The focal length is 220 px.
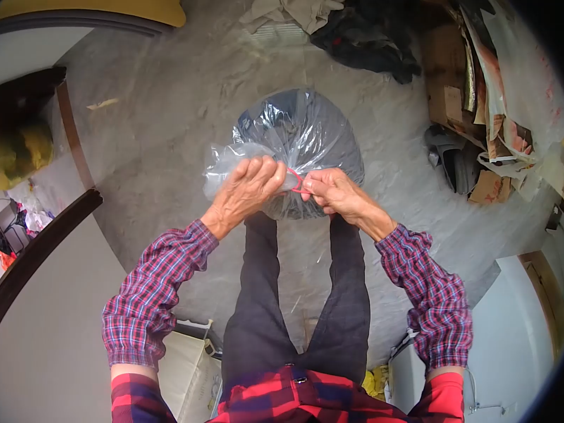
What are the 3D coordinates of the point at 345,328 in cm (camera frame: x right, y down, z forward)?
(14.7, 25.2, 41.4)

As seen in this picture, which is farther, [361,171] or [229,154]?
[361,171]

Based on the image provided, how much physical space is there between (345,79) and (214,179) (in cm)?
62.8

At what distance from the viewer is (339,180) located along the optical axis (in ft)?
0.983

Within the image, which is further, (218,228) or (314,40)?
(314,40)

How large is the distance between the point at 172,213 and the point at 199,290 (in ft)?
2.075

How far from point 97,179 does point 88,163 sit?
11.5 cm

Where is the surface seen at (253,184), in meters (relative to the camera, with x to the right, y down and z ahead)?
(-0.041, -0.039, 0.308)

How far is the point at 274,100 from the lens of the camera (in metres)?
0.308

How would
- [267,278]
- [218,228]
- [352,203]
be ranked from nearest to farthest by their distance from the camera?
[352,203]
[218,228]
[267,278]

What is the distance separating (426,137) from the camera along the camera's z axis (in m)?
0.693

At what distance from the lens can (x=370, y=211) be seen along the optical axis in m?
0.276

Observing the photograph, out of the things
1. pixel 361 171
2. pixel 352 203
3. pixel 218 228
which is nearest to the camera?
pixel 352 203

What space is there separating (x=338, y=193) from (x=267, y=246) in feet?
1.179

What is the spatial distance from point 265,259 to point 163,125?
69.8 centimetres

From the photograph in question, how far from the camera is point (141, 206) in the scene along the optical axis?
99.8 centimetres

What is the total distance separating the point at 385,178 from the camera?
831 millimetres

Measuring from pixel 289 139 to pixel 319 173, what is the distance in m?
0.070

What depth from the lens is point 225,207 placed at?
1.058ft

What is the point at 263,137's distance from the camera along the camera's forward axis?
1.040 ft

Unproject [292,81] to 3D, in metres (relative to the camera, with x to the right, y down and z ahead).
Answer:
(0.051, -0.455, 0.666)

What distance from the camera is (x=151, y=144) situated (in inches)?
32.10
